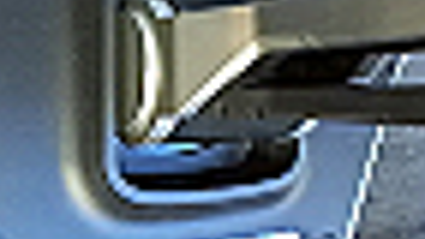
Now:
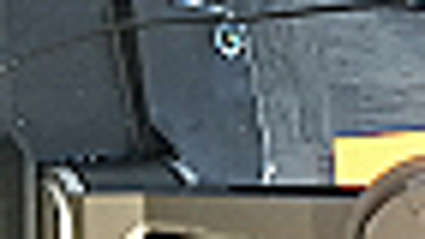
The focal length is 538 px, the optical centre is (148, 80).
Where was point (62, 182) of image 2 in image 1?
[151, 9]
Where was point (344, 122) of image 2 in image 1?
out of view
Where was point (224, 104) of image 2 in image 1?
out of view
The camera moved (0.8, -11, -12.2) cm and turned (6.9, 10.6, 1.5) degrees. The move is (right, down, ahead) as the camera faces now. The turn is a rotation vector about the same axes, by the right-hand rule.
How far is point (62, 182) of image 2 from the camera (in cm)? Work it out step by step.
Same point in image 1: (151, 9)
Lens distortion: small
With the camera's turn undone = (151, 9) rotated by (-6.9, -10.6, -1.5) degrees = (50, 75)
Parallax in y = 75 - 182 = -107 px
Pixels from centre = 75 - 80 = -5 px
Depth = (focal length * move down - pixels from centre * move ahead) / parallax = (538 * (-11) - (-5) * (-12.2)) / (-107) = (-5918 - 61) / (-107) = -5979 / (-107) = 55.9 cm
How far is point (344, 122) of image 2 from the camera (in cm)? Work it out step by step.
Same point in image 1: out of view, so can't triangulate
Estimated depth ≈ 153.4 cm
